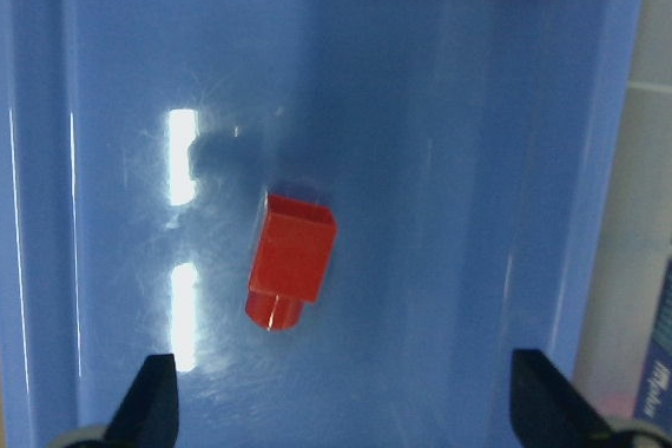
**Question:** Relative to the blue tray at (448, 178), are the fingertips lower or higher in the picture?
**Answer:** In the picture, the fingertips appear lower than the blue tray at (448, 178).

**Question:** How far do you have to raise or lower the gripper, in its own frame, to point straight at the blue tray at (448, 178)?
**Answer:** Move 4.1 cm up.

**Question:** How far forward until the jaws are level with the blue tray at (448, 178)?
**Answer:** Something like 10.4 cm.

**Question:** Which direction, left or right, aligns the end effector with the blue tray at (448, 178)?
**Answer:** Easy: right.

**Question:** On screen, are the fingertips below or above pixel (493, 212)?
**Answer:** In the camera image, the fingertips are below pixel (493, 212).

